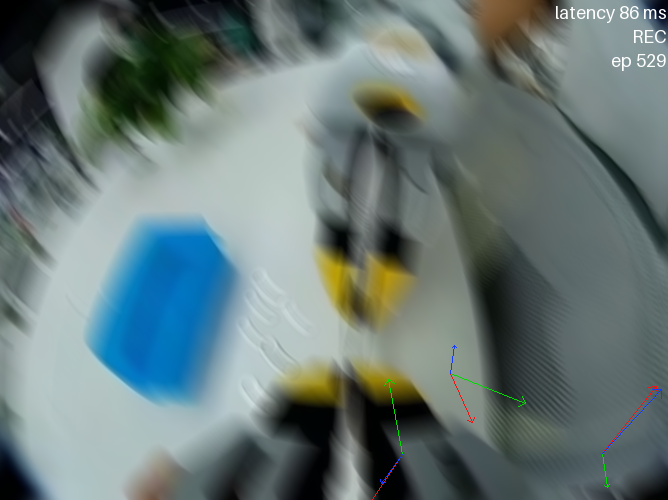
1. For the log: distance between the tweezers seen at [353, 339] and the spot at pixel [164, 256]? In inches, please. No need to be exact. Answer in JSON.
{"value_in": 10}
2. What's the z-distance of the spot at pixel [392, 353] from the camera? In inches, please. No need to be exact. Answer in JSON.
{"value_in": 7}
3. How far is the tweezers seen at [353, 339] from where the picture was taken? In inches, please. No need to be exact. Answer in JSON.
{"value_in": 7}
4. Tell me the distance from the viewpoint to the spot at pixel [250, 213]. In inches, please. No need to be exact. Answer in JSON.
{"value_in": 12}
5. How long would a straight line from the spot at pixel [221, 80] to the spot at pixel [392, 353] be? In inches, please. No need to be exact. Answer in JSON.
{"value_in": 64}
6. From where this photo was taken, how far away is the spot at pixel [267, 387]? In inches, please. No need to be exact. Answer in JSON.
{"value_in": 7}
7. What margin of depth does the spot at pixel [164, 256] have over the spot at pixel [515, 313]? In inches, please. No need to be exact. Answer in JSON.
{"value_in": 3}
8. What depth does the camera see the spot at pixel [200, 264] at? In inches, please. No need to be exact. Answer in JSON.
{"value_in": 10}
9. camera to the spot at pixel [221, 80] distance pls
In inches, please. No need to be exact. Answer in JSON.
{"value_in": 44}
